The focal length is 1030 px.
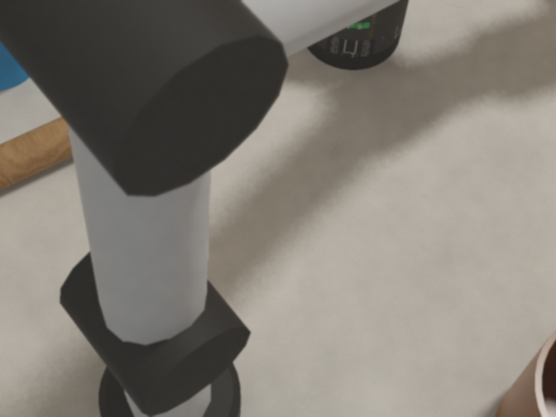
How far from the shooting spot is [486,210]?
63.2cm

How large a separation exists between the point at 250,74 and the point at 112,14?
0.04 m

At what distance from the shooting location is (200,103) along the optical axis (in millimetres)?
261

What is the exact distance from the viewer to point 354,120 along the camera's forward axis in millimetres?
659

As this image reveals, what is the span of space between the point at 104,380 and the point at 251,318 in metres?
0.10

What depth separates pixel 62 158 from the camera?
2.048ft

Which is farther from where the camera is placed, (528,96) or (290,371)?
(528,96)

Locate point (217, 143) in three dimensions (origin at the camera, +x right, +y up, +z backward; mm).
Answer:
(-17, 18, -284)

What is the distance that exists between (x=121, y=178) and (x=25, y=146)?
368 mm

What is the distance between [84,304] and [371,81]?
30.9 centimetres

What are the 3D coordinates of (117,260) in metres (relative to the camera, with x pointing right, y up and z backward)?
(-0.054, -0.018, -0.350)

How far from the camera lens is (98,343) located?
0.43 metres

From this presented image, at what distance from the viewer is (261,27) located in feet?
0.86

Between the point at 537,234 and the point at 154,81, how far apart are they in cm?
42.8

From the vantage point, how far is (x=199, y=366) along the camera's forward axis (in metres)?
0.43

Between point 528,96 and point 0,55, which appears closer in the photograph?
point 0,55

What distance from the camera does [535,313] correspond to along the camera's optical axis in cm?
60.2

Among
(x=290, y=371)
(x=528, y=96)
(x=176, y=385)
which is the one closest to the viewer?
(x=176, y=385)

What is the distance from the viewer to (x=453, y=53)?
0.69 meters

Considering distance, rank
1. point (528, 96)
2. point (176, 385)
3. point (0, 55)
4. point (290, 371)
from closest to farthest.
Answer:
point (176, 385) < point (290, 371) < point (0, 55) < point (528, 96)

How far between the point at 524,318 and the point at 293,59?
0.22 meters

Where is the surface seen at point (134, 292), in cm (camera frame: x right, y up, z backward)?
(-5.1, -3.0, -36.9)
